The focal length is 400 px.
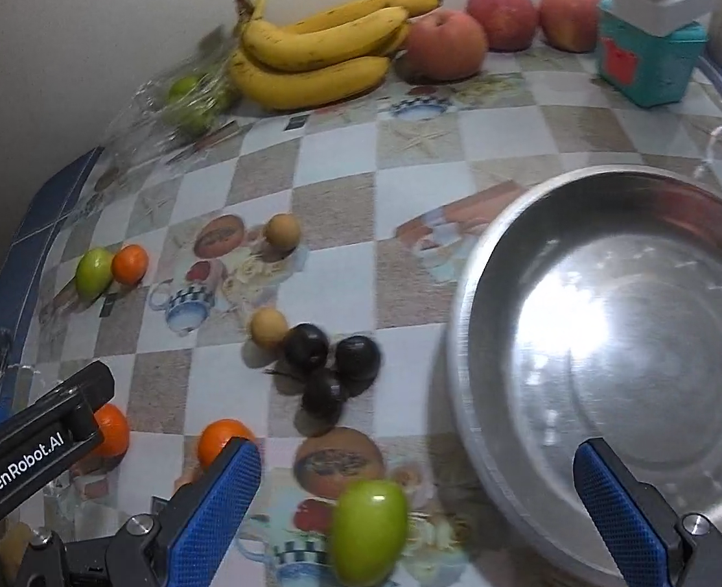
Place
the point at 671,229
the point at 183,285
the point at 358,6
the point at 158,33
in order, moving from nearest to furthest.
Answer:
the point at 671,229
the point at 183,285
the point at 358,6
the point at 158,33

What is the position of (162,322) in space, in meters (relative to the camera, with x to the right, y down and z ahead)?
(-0.158, 0.020, 0.286)

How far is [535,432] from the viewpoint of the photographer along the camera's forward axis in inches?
6.84

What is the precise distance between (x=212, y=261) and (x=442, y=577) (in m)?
0.265

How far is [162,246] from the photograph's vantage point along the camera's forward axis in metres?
0.328

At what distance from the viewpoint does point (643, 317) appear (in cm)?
18.2

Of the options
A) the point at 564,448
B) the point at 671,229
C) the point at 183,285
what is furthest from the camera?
the point at 183,285

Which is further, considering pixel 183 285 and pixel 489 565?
pixel 183 285

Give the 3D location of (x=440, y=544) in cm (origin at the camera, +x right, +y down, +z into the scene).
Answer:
(3.6, 12.2, 16.3)

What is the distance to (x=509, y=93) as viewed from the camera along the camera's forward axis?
0.295 metres

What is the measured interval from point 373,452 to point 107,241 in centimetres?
35.7

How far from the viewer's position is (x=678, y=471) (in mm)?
139

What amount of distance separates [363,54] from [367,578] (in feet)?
1.298

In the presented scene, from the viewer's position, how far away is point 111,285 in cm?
33.4

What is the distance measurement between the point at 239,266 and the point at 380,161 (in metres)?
0.129

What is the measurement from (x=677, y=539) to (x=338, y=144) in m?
0.324

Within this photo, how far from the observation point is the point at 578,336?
0.623 ft

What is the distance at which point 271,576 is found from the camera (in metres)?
0.176

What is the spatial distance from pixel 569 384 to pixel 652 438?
2.20 inches

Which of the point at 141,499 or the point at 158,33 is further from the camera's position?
the point at 158,33

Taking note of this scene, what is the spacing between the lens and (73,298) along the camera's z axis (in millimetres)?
352

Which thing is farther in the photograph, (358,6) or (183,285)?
(358,6)

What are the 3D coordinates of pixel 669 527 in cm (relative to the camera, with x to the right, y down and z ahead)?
(6.3, 4.8, 5.3)
